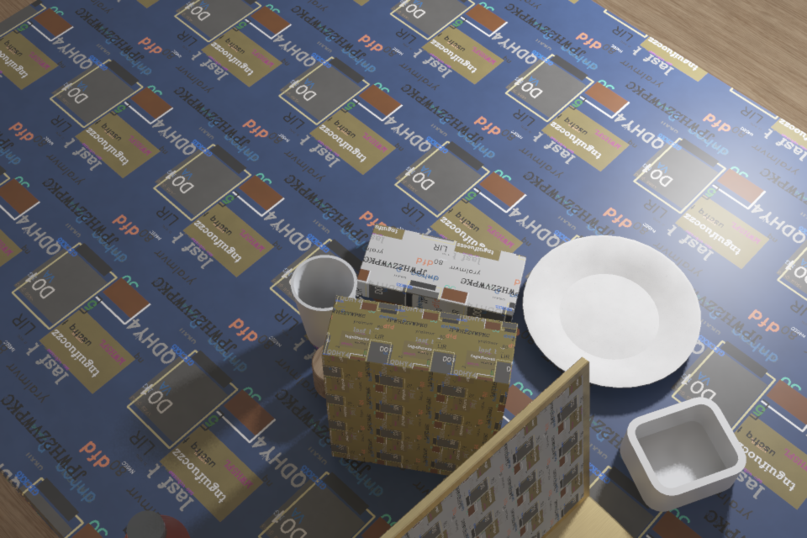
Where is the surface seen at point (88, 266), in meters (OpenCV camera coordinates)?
(-0.345, -0.002, 1.213)

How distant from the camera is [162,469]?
1084 mm

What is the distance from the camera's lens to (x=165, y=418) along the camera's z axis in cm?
111.5

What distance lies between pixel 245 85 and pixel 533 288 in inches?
17.77

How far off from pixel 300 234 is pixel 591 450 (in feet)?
1.309

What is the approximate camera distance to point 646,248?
47.68 inches

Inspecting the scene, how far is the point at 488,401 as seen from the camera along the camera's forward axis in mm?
937

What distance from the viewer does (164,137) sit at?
131.4 centimetres

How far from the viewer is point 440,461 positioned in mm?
1059

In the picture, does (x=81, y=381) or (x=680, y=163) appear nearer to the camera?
(x=81, y=381)

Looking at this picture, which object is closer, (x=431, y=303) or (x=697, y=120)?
(x=431, y=303)

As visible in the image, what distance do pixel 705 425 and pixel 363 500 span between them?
1.147ft

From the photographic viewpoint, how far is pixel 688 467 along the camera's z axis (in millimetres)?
1089

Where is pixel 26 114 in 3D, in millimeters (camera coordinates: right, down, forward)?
(-454, -186, 1331)

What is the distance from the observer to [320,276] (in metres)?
1.133

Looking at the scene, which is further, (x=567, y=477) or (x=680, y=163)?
(x=680, y=163)
